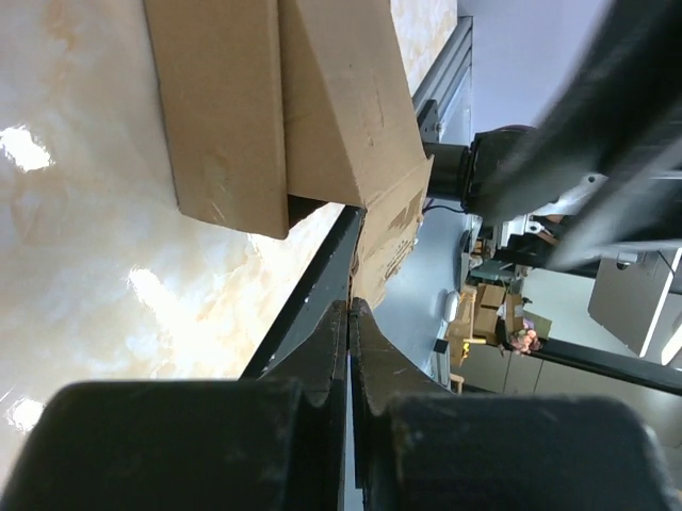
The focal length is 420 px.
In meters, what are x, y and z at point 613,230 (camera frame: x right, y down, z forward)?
(0.079, -0.008, 0.123)

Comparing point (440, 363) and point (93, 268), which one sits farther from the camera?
point (440, 363)

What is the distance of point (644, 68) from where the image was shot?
110mm

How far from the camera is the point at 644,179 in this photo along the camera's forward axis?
0.108 m

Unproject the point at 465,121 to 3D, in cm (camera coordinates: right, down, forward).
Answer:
(21.0, -23.8, 73.6)

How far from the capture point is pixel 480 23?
24.73 inches

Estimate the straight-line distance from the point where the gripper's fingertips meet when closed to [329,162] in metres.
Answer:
0.057

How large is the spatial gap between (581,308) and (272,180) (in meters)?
5.043

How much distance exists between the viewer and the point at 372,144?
0.175 m

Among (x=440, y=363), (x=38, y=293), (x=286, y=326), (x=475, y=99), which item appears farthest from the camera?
(x=440, y=363)

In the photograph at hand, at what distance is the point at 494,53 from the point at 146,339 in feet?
2.201

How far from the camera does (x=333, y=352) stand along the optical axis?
0.094 m

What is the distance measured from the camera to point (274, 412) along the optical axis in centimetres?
3.3

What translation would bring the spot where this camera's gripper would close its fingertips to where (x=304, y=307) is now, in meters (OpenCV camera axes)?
(-0.035, 0.021, 0.182)

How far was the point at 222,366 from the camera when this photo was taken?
25.5cm

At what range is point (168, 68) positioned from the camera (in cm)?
16.8

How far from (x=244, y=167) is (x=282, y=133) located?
0.076ft

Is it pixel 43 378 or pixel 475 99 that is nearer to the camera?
pixel 43 378

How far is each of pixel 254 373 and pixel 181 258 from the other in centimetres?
11.6

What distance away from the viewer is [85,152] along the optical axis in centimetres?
15.5

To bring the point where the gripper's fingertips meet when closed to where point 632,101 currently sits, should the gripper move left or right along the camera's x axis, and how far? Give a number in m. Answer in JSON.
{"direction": "right", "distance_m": 0.076}

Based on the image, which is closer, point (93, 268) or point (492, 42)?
point (93, 268)

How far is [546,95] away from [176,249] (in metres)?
0.681

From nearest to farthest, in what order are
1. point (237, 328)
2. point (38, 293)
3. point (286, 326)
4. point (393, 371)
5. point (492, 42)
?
point (393, 371) → point (38, 293) → point (237, 328) → point (286, 326) → point (492, 42)

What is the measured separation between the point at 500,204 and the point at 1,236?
0.525ft

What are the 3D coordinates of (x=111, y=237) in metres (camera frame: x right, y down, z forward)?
(-0.097, -0.008, 0.171)

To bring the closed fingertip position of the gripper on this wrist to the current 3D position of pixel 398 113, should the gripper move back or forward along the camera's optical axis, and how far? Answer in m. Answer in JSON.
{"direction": "forward", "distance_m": 0.049}
